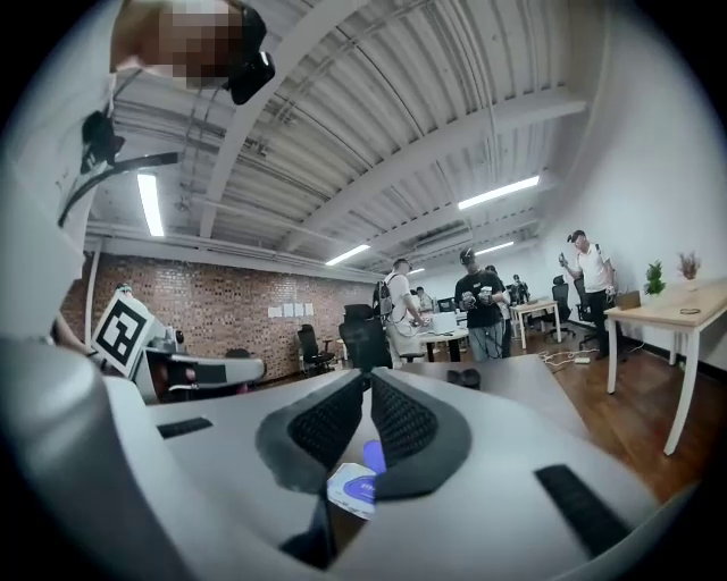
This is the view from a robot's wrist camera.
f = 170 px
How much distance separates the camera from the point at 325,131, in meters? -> 1.40 meters
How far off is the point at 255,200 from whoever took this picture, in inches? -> 86 inches
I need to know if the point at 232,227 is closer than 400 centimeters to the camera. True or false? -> true
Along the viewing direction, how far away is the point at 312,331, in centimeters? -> 369 centimeters
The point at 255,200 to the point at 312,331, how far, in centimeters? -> 284 centimeters
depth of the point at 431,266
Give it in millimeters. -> 5477 millimeters
